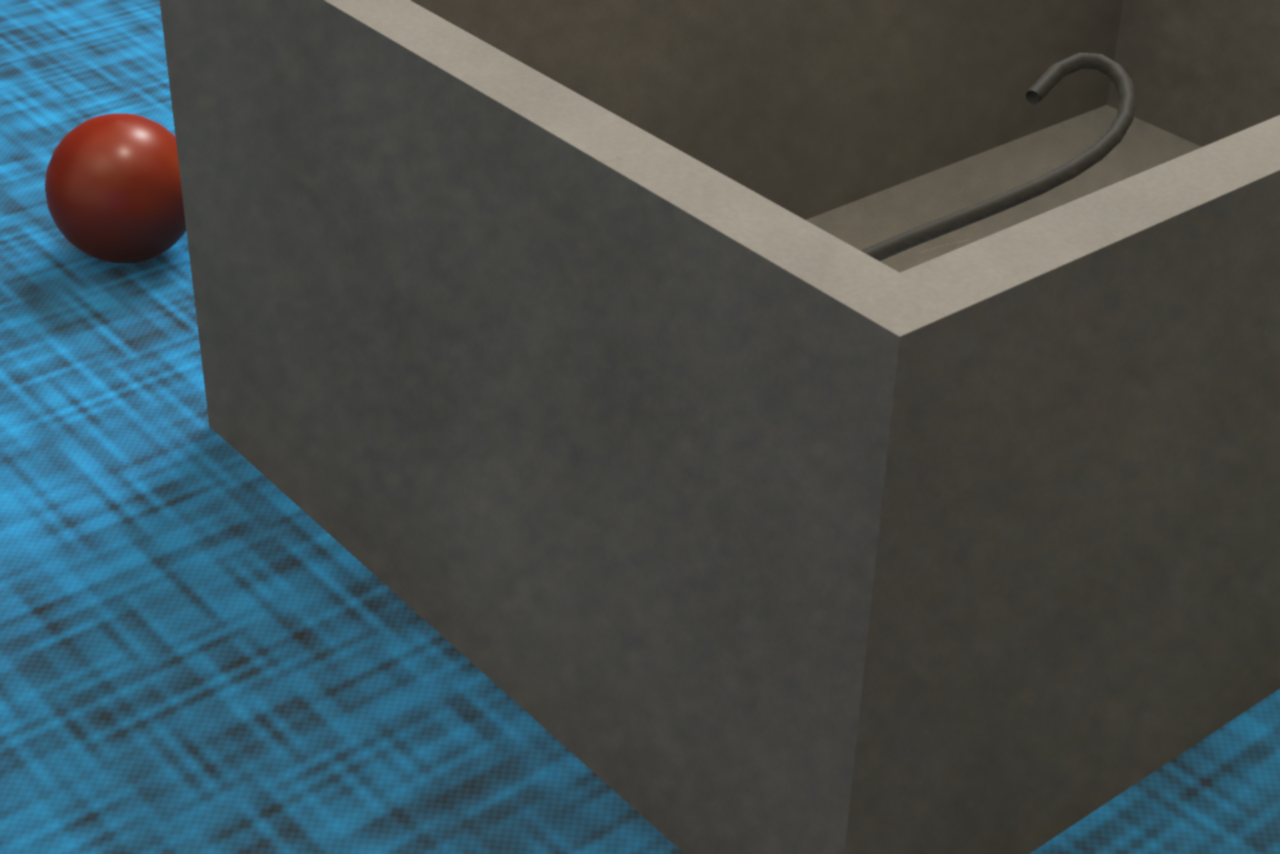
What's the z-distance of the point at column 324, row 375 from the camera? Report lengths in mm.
393
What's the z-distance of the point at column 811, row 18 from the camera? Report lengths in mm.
497
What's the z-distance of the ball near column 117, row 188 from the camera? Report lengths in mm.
485
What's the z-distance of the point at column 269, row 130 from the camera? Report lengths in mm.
376
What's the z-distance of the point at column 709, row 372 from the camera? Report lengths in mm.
290
